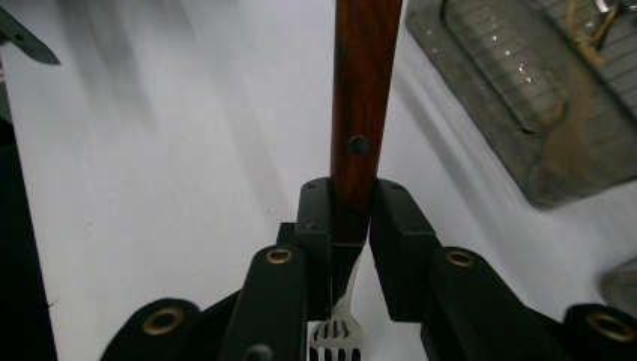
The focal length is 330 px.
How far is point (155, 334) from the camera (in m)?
0.053
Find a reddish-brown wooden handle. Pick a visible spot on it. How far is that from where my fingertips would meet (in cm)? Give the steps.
Where the fingertips would meet: pixel (343, 199), depth ~ 11.2 cm
Reddish-brown wooden handle: pixel (368, 18), depth ~ 7.2 cm
Forward = object depth - fingertip depth = 7.2 - 11.2 = -4.0 cm
Right of the fingertips ~ 0.2 cm
Down from the fingertips ~ -4.2 cm
Total distance = sqrt(forward**2 + right**2 + down**2) = sqrt((-4.0)**2 + 0.2**2 + (-4.2)**2) = 5.8 cm
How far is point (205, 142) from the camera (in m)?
0.199
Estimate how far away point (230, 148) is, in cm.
19.7
